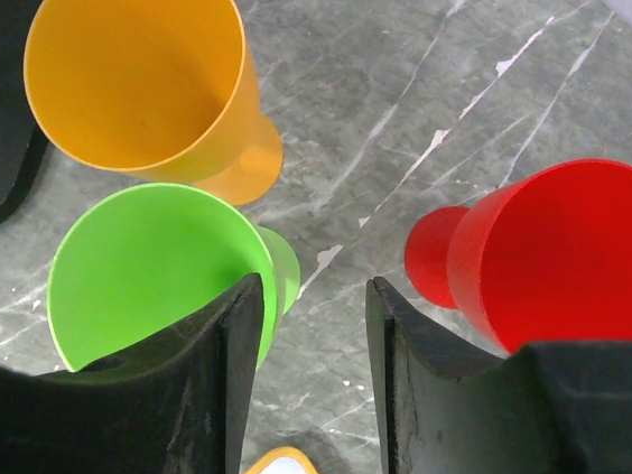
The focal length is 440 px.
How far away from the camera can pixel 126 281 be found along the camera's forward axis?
0.193 metres

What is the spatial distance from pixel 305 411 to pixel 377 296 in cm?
22.7

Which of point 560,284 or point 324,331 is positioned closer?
point 560,284

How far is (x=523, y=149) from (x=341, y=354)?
20.2 cm

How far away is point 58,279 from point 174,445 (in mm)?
123

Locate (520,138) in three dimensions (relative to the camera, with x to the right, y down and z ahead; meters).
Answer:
(0.152, -0.073, 0.320)

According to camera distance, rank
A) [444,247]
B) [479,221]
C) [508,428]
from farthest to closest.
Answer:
[444,247], [479,221], [508,428]

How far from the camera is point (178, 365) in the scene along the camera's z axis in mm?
70

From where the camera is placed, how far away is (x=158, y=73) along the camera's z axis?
0.220m

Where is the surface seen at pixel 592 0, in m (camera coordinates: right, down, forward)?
(0.210, -0.180, 0.321)

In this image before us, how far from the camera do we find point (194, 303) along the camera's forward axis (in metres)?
0.245

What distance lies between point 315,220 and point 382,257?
5.6 centimetres

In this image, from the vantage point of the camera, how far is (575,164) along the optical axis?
0.153m

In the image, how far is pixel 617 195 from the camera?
16.6 cm

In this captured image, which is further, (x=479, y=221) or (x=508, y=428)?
(x=479, y=221)

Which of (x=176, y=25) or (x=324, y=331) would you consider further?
(x=324, y=331)

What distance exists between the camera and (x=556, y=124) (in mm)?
319

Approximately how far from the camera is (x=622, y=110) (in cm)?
31.8

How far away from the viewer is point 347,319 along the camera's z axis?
31.9cm

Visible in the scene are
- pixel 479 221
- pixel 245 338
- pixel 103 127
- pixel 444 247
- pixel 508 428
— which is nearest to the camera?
pixel 508 428

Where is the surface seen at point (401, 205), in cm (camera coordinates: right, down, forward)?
(6.3, -2.3, 32.1)

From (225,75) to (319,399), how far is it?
0.225 meters
